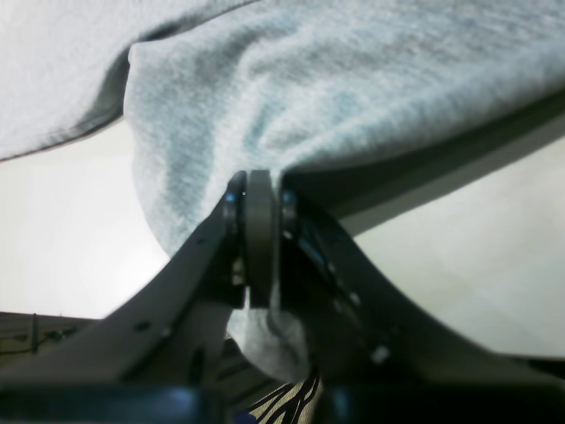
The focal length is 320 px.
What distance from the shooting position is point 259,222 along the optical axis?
9.0 centimetres

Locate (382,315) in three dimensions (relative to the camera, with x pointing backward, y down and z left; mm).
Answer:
(-59, 19, -19)

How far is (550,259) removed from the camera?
0.099 meters

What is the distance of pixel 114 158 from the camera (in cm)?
22.3

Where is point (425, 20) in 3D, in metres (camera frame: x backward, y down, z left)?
(-0.124, -0.074, -0.056)

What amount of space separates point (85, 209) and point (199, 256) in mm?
198

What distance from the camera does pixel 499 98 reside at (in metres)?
0.099

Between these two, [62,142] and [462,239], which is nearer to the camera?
[462,239]

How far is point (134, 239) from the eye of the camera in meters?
0.201

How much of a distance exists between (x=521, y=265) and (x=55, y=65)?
0.365 metres

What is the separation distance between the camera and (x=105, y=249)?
0.702 ft

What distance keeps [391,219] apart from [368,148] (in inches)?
1.27

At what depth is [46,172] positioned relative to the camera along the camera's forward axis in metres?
0.271

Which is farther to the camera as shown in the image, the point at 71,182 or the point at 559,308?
the point at 71,182

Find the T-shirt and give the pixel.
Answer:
[323, 89]

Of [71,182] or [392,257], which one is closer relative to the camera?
[392,257]

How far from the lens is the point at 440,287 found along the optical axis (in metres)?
0.113

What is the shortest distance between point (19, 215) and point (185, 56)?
0.233 m
